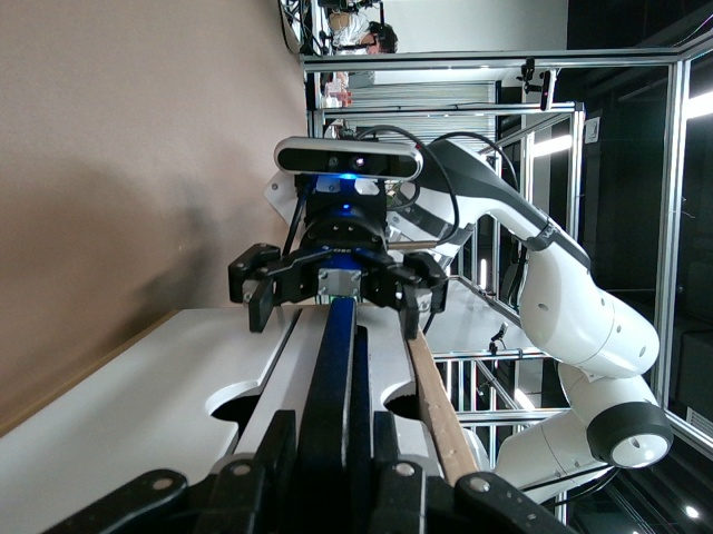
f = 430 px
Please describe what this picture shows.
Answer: The picture, which appears to be turned on its side, shows a white and dark grey robot arm with a camera and a black gripper near white panels, with a metal frame in the background.
From where the camera stands, is point column 153, row 188 or the black bar at column 333, row 388 closer?
Answer: black bar at column 333, row 388
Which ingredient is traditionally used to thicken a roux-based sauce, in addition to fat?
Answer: Flour.
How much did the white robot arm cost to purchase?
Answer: The photo cannot show its price.
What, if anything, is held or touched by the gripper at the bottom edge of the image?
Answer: The gripper does not appear to be clearly holding any object.
